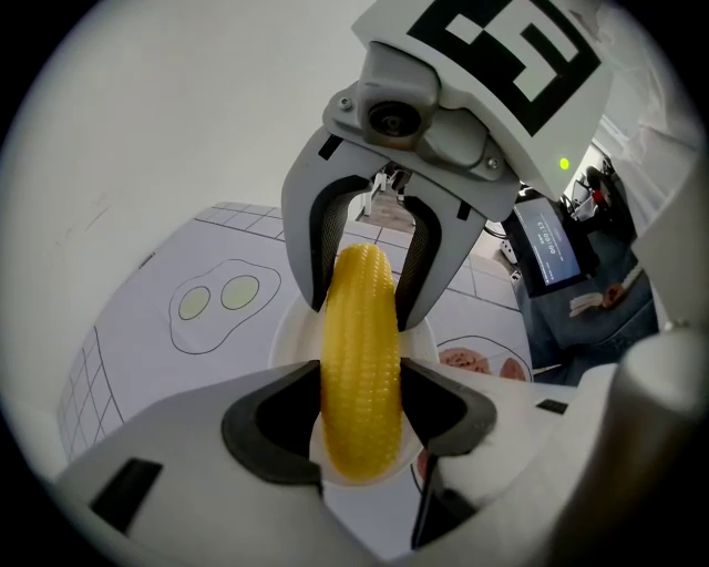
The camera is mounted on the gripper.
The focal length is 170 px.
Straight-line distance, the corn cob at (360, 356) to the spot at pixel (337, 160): 10 cm.
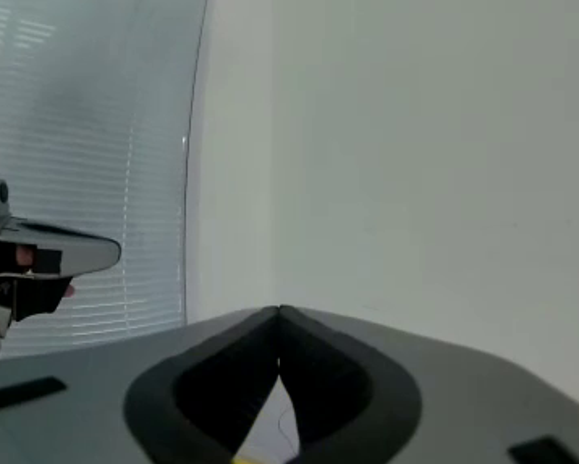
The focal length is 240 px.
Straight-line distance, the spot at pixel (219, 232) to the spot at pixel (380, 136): 49 cm.
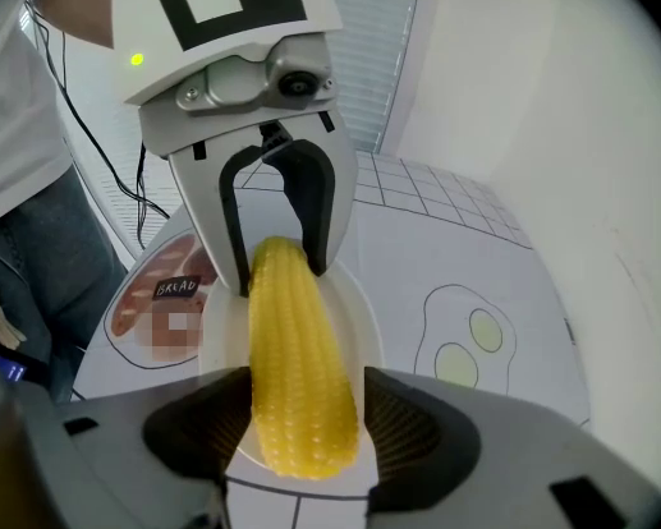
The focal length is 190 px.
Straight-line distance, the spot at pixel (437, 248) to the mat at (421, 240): 2 cm.
